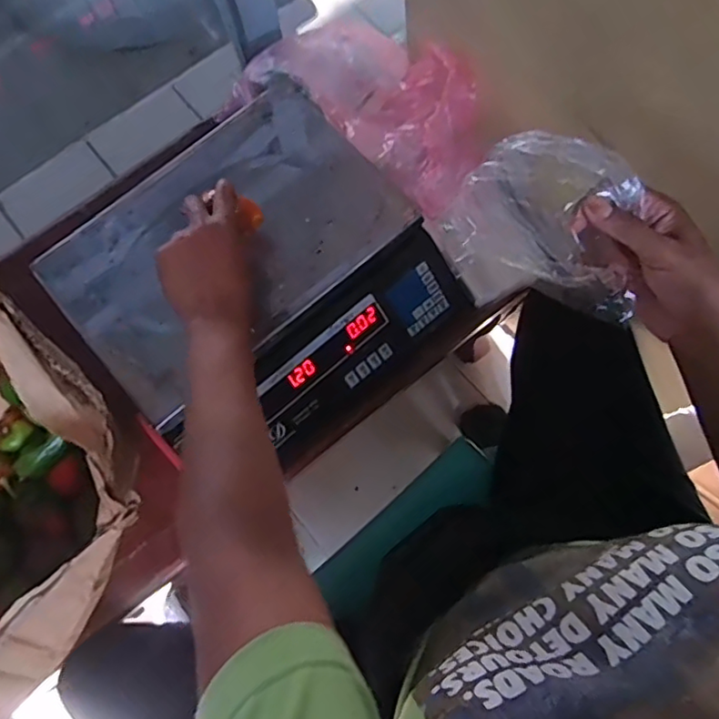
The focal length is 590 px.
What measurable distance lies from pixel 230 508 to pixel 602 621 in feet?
0.670

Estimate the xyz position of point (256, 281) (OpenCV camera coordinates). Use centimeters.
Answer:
(-10.4, -7.8, 59.9)

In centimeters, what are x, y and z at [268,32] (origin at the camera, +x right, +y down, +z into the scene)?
(-11.4, -40.7, 74.9)

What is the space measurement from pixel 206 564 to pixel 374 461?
768mm

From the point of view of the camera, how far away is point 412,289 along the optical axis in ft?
2.090

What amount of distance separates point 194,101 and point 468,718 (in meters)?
1.230

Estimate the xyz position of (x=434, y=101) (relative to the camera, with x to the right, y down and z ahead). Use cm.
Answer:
(8.2, -28.0, 64.5)

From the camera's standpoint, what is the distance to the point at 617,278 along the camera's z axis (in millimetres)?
408

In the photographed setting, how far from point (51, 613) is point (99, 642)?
0.162m

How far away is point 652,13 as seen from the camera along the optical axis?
0.395m

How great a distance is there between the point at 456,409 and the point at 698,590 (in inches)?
32.33

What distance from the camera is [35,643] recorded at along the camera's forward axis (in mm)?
451

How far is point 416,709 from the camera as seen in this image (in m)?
0.288

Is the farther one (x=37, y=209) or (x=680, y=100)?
(x=37, y=209)

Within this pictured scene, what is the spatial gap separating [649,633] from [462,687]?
0.303ft

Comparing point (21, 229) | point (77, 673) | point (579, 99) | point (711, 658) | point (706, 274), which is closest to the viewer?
point (711, 658)

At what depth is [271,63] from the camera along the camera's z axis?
68.7 centimetres

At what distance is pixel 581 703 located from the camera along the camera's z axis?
24.5 centimetres

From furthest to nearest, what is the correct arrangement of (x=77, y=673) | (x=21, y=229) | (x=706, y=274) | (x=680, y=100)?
1. (x=21, y=229)
2. (x=77, y=673)
3. (x=680, y=100)
4. (x=706, y=274)

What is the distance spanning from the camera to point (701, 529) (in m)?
0.304

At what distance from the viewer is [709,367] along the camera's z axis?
1.299ft

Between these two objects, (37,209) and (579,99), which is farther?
(37,209)

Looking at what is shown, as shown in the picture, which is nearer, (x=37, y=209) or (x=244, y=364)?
(x=244, y=364)
